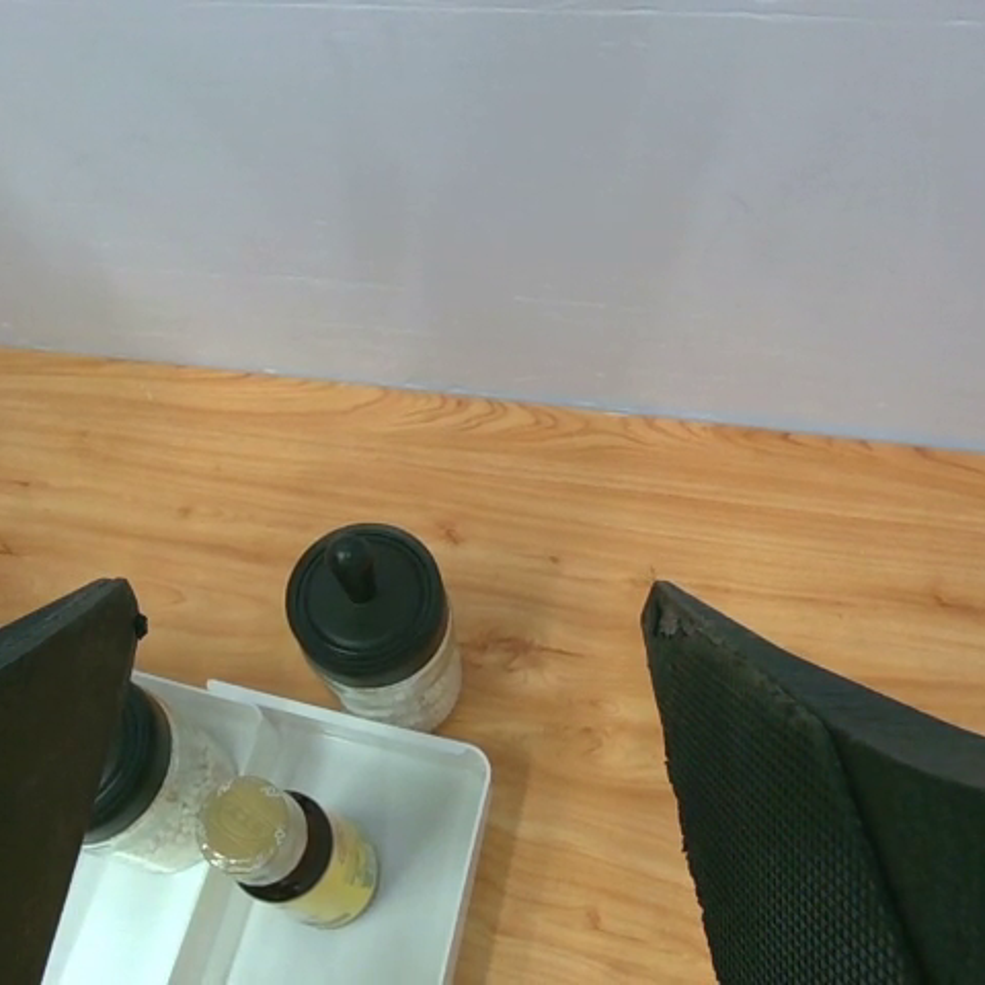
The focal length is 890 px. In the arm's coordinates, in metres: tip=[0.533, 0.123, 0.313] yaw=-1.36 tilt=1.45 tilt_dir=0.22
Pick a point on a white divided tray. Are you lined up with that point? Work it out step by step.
White divided tray: at (152, 928)
Going straight down, the gripper lands at: (459, 869)
Gap right in the picture ≈ -0.139 m
Gap up in the picture ≈ -0.015 m
Picture right, in the arm's axes = (cos(yaw), sin(yaw)) = (cos(-1.36), sin(-1.36)) = (0.209, -0.978)
Picture up, in the arm's axes = (-sin(yaw), cos(yaw)) = (0.978, 0.209)
Move = gap right * picture right + gap up * picture up = -0.139 * (0.209, -0.978) + (-0.015) * (0.978, 0.209) = (-0.044, 0.133) m
New position = tip + move = (0.533, 0.123) + (-0.044, 0.133) = (0.489, 0.256) m
Length of the move = sqrt((-0.044)^2 + 0.133^2) = 0.140 m
Lined up (within 0.02 m)? 0.140 >= 0.02, so no
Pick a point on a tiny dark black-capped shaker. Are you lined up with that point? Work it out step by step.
Tiny dark black-capped shaker: at (366, 600)
Going straight down, the gripper lands at: (459, 869)
Gap right in the picture ≈ -0.029 m
Gap up in the picture ≈ 0.082 m
Picture right, in the arm's axes = (cos(yaw), sin(yaw)) = (cos(-1.36), sin(-1.36)) = (0.209, -0.978)
Picture up, in the arm's axes = (-sin(yaw), cos(yaw)) = (0.978, 0.209)
Move = gap right * picture right + gap up * picture up = -0.029 * (0.209, -0.978) + 0.082 * (0.978, 0.209) = (0.074, 0.045) m
New position = tip + move = (0.533, 0.123) + (0.074, 0.045) = (0.607, 0.168) m
Length of the move = sqrt(0.074^2 + 0.045^2) = 0.087 m
Lined up (within 0.02 m)? 0.087 >= 0.02, so no
